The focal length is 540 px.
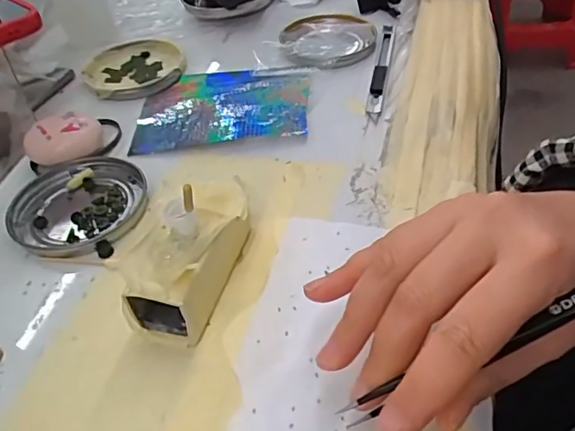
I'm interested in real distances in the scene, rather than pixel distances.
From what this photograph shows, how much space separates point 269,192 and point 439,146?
0.11 m

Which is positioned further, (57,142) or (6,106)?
(6,106)

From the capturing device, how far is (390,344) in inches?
7.81

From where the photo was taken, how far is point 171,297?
235 mm

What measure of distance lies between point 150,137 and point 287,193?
11.3 centimetres

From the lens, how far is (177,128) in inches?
14.85

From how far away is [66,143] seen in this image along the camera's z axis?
35.3 centimetres

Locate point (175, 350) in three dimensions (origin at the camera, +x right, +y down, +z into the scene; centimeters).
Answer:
(-5.2, 6.3, 25.3)

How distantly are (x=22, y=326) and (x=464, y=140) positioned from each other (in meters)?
0.27

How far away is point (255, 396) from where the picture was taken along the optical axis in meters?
0.23

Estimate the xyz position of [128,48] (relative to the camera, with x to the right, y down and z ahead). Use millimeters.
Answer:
(-138, -145, 474)

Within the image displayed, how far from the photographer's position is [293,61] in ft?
1.39

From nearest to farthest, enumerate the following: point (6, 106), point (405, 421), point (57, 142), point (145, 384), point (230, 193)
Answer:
point (405, 421) → point (145, 384) → point (230, 193) → point (57, 142) → point (6, 106)

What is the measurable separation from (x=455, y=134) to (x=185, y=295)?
0.678 feet

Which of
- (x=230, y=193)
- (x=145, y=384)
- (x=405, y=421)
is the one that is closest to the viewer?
(x=405, y=421)

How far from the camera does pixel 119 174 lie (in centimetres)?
35.1

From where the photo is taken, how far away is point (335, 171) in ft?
1.09

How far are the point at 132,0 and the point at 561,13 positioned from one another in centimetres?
200.8

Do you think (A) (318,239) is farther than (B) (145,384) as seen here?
Yes

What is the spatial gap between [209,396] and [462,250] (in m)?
0.12

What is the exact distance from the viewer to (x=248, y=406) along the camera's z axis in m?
0.23

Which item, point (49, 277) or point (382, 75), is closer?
point (49, 277)

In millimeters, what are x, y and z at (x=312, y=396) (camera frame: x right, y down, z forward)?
(10, 77, 229)
